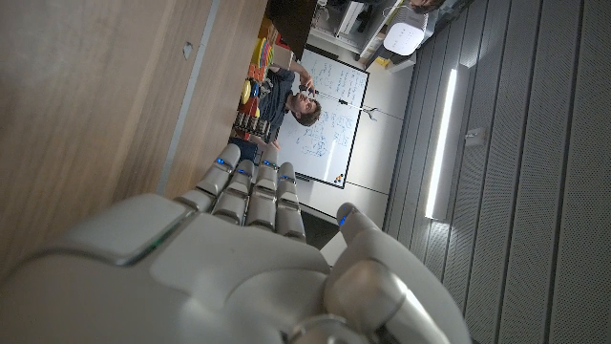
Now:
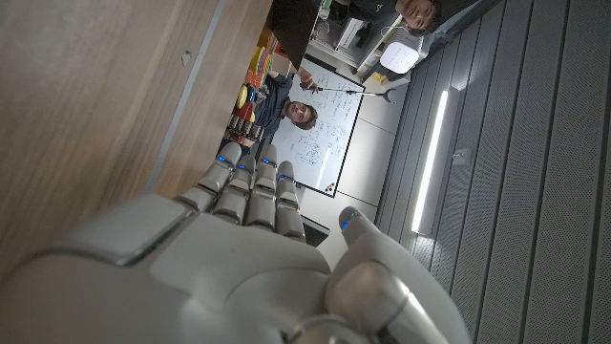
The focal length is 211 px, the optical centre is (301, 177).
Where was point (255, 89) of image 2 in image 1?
[258, 83]
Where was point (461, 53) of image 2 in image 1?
[469, 27]
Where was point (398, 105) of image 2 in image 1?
[404, 89]
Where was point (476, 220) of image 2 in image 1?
[494, 201]
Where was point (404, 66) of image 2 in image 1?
[409, 47]
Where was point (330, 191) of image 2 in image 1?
[339, 182]
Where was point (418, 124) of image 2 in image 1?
[426, 107]
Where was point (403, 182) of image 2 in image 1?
[413, 168]
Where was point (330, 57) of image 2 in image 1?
[332, 45]
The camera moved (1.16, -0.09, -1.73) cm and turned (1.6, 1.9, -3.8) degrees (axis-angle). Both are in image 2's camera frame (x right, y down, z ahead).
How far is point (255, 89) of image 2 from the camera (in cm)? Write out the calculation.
In image 1: (258, 83)
Lens distortion: small, but non-square pixels can throw off triangulation
Depth by eye ≈ 84.5 cm
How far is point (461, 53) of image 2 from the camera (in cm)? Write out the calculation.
In image 1: (469, 27)
Lens distortion: small, but non-square pixels can throw off triangulation
Depth by eye ≈ 199.1 cm
